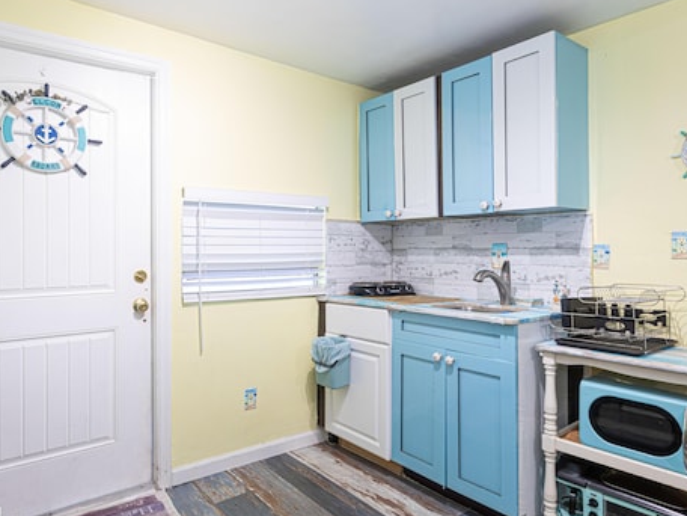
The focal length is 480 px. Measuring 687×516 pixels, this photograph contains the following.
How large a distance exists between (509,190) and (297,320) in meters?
1.40

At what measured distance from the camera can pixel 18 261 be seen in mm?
2064

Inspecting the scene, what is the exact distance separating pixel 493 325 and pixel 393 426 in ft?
2.74

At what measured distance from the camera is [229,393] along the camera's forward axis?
2.63 meters

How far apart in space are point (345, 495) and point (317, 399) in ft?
2.42

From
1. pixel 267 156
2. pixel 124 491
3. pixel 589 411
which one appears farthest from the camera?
pixel 267 156

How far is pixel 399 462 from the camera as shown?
8.14 ft

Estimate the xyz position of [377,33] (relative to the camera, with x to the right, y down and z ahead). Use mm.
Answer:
(172, -1145, 2487)

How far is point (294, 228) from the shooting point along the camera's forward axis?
2.90 meters

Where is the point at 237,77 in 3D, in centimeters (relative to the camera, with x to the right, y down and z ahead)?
(-59, -99, 266)

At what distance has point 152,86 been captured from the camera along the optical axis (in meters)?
2.40

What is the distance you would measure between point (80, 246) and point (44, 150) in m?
0.45

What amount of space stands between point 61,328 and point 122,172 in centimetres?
78

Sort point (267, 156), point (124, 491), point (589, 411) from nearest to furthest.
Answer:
point (589, 411) < point (124, 491) < point (267, 156)

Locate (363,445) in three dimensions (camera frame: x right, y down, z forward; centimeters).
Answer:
(11, 104, 267)

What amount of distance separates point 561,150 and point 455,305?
0.92 metres

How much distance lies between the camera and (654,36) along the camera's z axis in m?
2.21

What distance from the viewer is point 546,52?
7.31 ft

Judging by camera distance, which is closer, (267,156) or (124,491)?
(124,491)

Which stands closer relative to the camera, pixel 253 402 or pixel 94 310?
pixel 94 310

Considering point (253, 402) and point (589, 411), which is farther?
point (253, 402)

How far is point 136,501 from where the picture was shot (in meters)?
2.27

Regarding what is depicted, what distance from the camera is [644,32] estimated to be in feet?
7.34
